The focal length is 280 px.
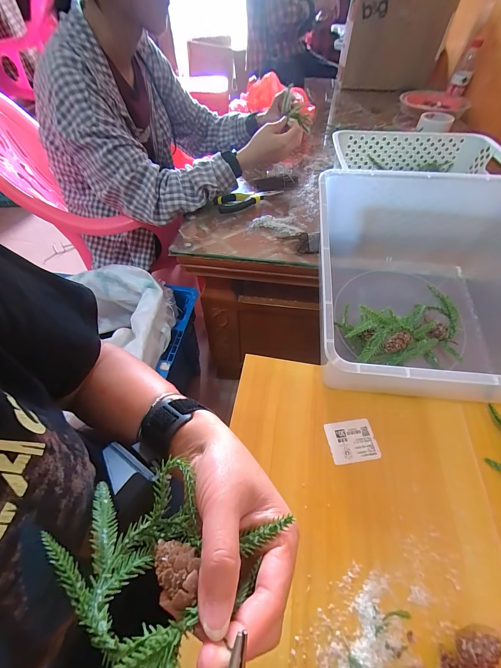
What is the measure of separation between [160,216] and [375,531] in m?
0.655

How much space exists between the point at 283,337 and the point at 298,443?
400 mm

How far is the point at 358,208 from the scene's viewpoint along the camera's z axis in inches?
16.55

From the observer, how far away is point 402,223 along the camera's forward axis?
0.438m

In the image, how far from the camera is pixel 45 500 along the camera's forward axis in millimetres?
167

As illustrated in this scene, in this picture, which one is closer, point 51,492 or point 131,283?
point 51,492

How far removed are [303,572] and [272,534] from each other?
0.166 metres

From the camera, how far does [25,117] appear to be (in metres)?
0.800

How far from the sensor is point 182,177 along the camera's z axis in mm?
585

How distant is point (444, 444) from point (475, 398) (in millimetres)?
80

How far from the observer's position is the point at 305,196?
0.648 m

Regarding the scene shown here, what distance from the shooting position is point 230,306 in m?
0.654

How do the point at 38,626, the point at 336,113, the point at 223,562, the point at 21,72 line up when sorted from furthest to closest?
the point at 21,72
the point at 336,113
the point at 38,626
the point at 223,562

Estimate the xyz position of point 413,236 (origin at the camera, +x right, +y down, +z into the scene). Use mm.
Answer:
(268, -161, 456)

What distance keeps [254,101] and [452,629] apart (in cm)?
129.9

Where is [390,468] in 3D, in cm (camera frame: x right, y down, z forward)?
(16.5, 15.8, 32.6)

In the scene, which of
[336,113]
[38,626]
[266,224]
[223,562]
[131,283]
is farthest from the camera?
[336,113]

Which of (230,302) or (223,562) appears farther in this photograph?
(230,302)

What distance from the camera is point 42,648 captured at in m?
0.168

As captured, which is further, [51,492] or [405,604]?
[405,604]

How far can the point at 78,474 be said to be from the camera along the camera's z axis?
0.637ft

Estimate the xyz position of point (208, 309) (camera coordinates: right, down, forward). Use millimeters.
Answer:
(-102, -59, 674)

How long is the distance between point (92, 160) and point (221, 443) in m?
0.656
